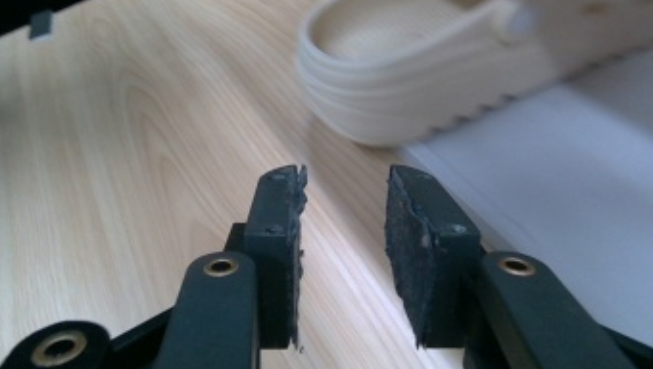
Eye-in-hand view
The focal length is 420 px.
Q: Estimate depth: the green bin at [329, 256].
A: Can't see any green bin
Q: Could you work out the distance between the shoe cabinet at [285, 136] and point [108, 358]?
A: Not in the image
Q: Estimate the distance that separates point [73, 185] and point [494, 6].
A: 26.0 centimeters
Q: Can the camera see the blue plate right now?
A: Nope
